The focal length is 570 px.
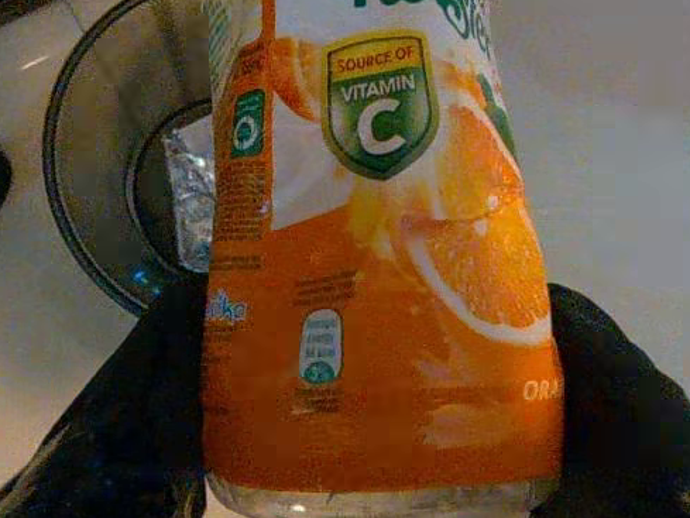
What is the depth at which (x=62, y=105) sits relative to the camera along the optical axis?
1.213 feet

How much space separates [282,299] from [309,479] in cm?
2.1

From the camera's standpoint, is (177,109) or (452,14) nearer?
(452,14)

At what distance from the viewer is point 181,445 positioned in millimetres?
66

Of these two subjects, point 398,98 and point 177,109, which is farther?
point 177,109

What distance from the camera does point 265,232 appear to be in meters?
0.075

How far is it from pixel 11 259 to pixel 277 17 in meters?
0.600

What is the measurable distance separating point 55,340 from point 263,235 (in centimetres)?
59.4

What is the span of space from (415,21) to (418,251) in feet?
0.109

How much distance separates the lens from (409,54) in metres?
0.077

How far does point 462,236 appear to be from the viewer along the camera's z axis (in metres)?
0.070

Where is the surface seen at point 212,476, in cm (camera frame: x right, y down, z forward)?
(-1.7, 2.8, 7.3)

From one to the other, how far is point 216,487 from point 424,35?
66 mm

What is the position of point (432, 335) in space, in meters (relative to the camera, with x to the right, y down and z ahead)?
(0.010, 0.009, 0.067)

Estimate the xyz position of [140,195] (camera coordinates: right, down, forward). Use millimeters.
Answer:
(-199, -62, 548)

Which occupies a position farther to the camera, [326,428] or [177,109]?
[177,109]

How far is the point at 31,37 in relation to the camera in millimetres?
565

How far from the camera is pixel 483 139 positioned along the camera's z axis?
76 millimetres

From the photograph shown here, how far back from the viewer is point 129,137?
1.711 ft

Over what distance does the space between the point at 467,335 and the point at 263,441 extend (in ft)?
0.090

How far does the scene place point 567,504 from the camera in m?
0.073
